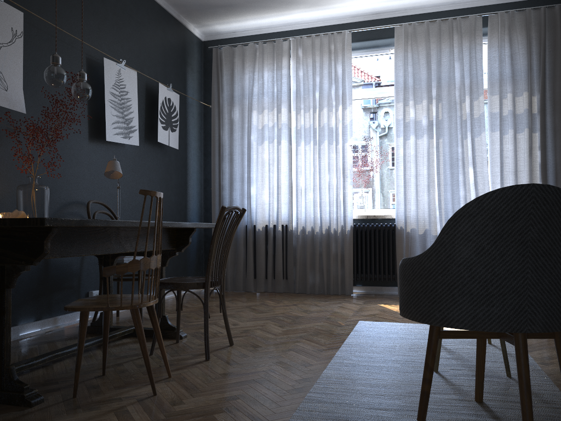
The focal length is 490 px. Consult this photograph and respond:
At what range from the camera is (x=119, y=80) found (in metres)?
4.04

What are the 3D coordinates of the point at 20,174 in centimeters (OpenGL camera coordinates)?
(-169, 28, -315)

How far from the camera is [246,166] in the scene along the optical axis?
5.46 meters

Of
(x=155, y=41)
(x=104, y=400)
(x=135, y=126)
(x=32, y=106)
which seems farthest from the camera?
(x=155, y=41)

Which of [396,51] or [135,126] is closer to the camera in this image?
[135,126]

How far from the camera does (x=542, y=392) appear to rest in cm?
199

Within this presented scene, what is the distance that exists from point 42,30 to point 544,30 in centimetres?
433

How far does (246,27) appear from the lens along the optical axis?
219 inches

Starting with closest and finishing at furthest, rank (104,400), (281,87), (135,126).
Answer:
1. (104,400)
2. (135,126)
3. (281,87)

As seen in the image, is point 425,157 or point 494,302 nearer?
point 494,302

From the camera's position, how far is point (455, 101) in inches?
188

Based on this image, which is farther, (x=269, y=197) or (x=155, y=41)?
(x=269, y=197)

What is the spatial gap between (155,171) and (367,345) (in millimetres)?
2838

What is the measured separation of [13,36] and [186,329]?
7.09ft

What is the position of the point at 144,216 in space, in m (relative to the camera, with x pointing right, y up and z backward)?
(-1.27, 0.01, -4.56)

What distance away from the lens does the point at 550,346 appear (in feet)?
9.14

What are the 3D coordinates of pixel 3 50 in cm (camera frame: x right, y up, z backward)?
(-167, 101, -292)

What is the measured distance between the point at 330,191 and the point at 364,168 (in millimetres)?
601

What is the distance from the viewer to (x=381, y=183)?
17.7 ft

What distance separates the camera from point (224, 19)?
5.34 meters

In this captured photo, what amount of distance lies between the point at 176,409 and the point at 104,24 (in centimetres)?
335

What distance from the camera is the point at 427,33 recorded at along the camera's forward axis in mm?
4866

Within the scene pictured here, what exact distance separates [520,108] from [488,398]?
3.53 metres
